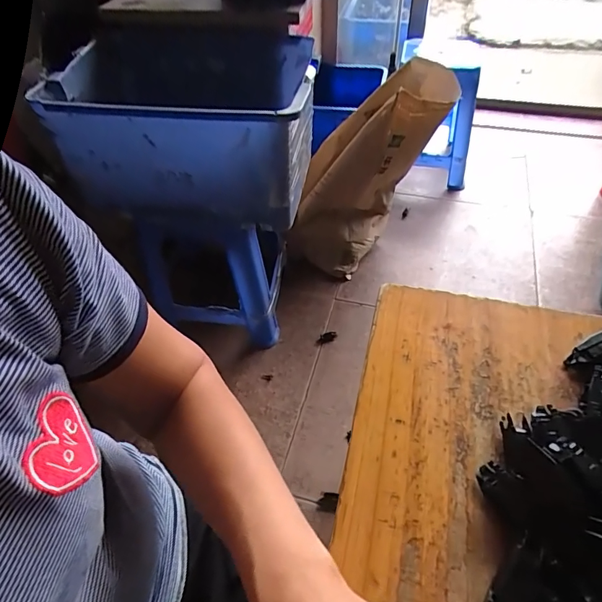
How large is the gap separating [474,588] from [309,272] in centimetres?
126.5

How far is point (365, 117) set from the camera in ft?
3.923

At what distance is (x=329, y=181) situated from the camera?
136.9cm

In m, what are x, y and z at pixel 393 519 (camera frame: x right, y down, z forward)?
(0.057, 0.136, 0.270)

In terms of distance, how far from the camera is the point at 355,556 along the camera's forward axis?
0.260 metres

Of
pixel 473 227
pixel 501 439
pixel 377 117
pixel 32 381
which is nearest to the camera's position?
pixel 32 381

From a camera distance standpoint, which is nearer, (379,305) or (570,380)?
(570,380)

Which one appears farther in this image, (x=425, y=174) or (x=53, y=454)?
(x=425, y=174)

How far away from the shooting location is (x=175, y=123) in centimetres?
70.4

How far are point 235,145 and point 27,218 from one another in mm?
604

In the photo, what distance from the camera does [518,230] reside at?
61.35 inches

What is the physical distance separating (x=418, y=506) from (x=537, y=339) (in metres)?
0.178

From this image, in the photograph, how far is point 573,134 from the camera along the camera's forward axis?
6.508ft

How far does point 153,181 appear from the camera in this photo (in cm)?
85.0

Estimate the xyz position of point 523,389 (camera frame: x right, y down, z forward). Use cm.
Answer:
(16.7, 6.6, 32.7)

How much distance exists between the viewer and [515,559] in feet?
0.804

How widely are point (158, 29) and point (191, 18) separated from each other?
0.235 feet

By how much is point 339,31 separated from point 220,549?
159.6 cm

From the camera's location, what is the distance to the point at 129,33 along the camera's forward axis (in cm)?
89.3

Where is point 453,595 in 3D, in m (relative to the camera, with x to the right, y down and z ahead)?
(0.085, 0.165, 0.244)

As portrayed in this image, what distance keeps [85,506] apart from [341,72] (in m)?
1.806

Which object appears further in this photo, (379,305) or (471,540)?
(379,305)

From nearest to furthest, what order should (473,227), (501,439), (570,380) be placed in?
(501,439) < (570,380) < (473,227)
